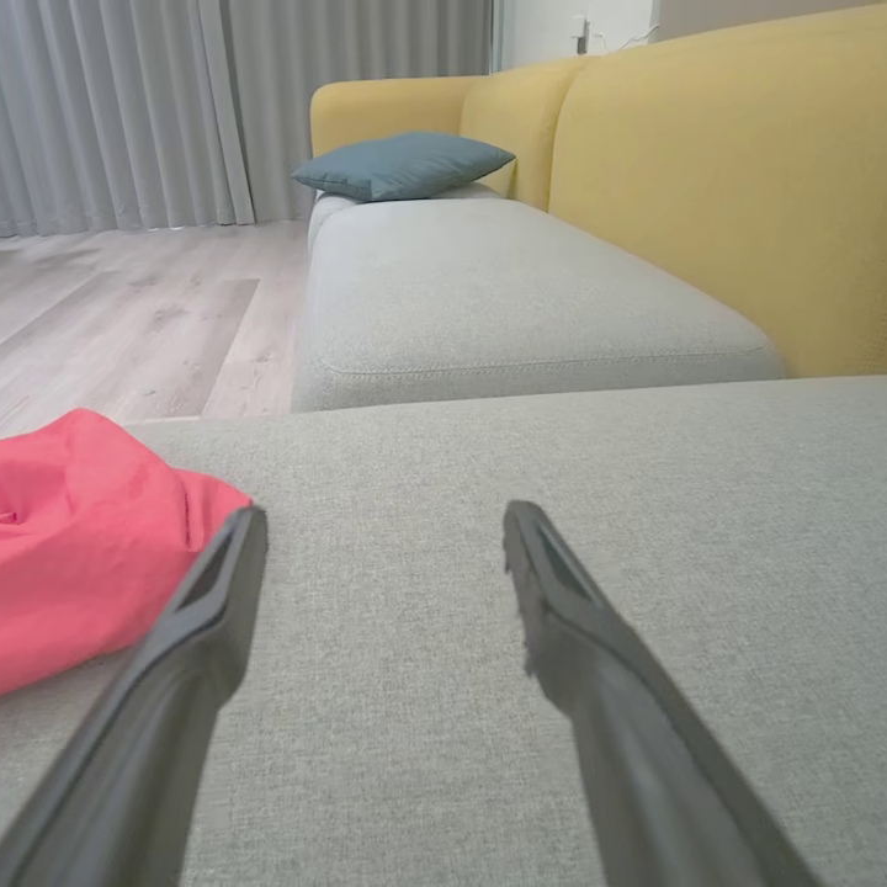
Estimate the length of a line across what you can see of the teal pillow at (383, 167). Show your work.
Real size ≈ 65.4 cm
Edge pixels: (294, 173), (513, 159)
Size in pixels = sqrt((513 - 294)^2 + (173 - 159)^2) = 219 px
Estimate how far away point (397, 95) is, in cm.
258.1
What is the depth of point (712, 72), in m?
0.87
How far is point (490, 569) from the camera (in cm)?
29.3
